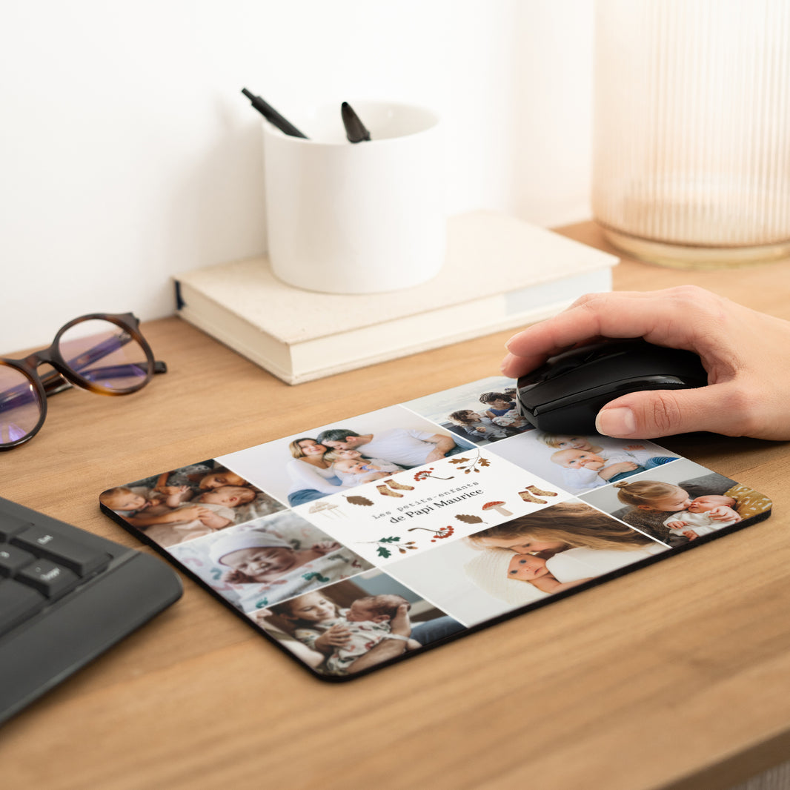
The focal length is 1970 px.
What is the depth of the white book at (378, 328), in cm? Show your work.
Edge pixels: (207, 334), (604, 253)
Real size: about 22.2 cm
Apparent size = sqrt((604 - 207)^2 + (334 - 253)^2) = 405 px
Distance = focal length * real size / apparent size = 1970 * 22.2 / 405 = 108.0 cm
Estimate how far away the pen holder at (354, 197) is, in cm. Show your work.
Edge pixels: (354, 102), (354, 295)
Real size: about 10.4 cm
Apparent size = 295 - 102 = 193 px
Distance = focal length * real size / apparent size = 1970 * 10.4 / 193 = 106.2 cm
